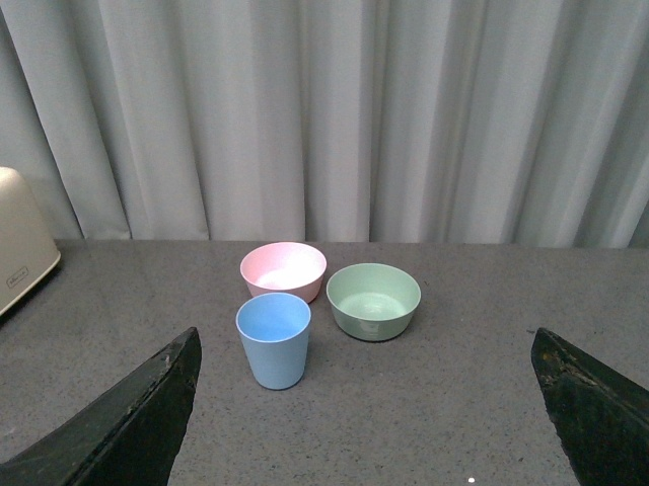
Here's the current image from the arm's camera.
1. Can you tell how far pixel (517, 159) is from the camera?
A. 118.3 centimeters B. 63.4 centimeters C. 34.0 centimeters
B
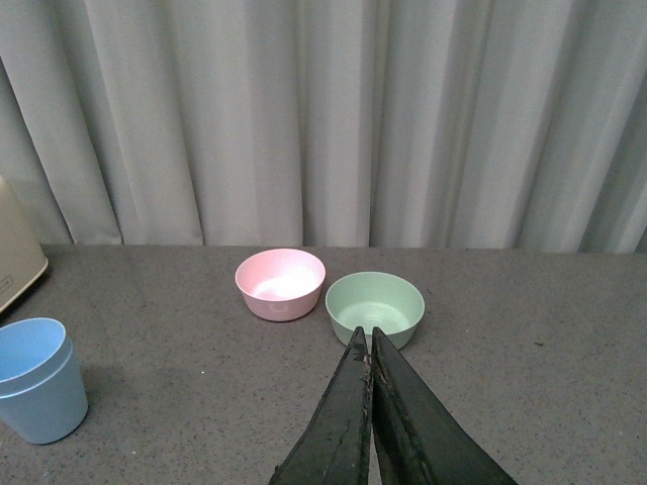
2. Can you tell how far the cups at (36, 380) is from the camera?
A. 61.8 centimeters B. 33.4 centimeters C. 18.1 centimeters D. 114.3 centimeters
B
